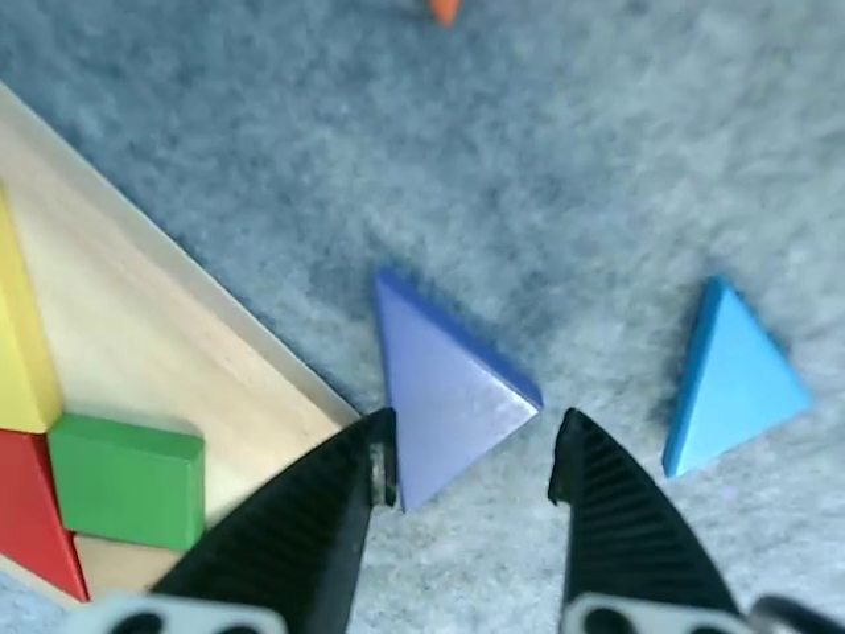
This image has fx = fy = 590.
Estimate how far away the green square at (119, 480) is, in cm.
14.1
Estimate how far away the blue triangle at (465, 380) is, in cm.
13.3
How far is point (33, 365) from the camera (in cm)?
13.5
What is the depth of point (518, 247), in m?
0.120
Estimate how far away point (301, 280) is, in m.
0.128
